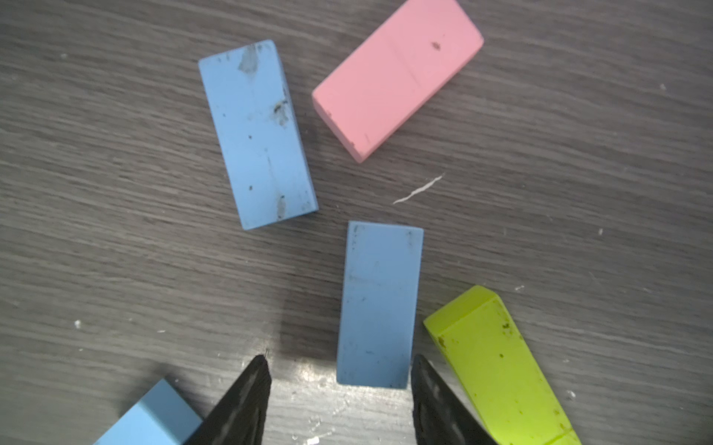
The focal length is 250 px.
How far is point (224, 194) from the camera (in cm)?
10.9
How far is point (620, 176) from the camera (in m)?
0.108
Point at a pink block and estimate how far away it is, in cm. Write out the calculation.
Location: (397, 77)
Edges: (366, 39), (426, 101)
Span in the image = sqrt((426 - 366)^2 + (101 - 39)^2) = 86 px
True span: about 2.9 cm
Distance from the camera = focal length * true span / span in the image = 250 * 2.9 / 86 = 8.4 cm
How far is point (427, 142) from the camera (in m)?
0.107
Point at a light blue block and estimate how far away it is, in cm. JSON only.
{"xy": [380, 304], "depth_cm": 9.5}
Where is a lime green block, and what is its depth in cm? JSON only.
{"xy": [498, 369], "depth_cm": 9.6}
